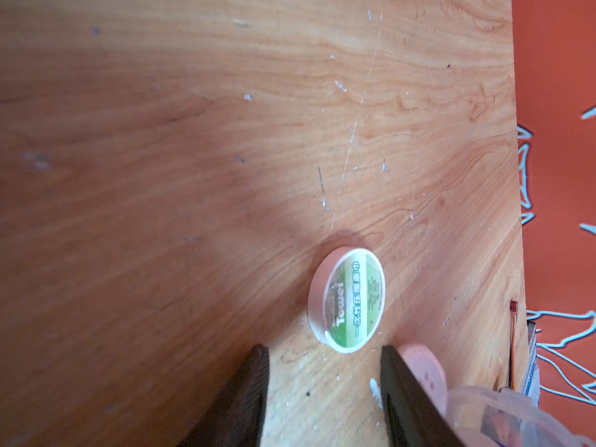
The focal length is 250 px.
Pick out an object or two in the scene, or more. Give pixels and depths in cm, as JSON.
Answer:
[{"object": "round green-and-white tin", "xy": [347, 300], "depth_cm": 11.1}]

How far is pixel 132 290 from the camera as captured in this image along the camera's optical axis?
0.07 m

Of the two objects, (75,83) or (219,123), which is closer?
(75,83)

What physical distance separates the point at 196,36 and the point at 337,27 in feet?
0.23

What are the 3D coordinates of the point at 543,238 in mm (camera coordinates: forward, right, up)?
(411, 444, -26)

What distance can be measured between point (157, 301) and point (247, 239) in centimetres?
3.2

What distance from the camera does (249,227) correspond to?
0.09 meters

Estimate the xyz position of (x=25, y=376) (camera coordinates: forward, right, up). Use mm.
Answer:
(64, -61, -32)

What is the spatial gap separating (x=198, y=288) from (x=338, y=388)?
8.8cm

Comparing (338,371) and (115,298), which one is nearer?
(115,298)

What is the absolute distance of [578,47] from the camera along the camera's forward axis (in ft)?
0.99

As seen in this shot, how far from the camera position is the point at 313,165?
0.359 ft

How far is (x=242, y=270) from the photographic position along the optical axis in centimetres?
9.3

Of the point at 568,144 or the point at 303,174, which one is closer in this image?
the point at 303,174

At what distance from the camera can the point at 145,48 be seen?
0.239 feet

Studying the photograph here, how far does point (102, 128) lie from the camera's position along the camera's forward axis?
69 mm

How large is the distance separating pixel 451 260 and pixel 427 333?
0.06m

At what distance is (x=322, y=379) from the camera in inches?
4.68
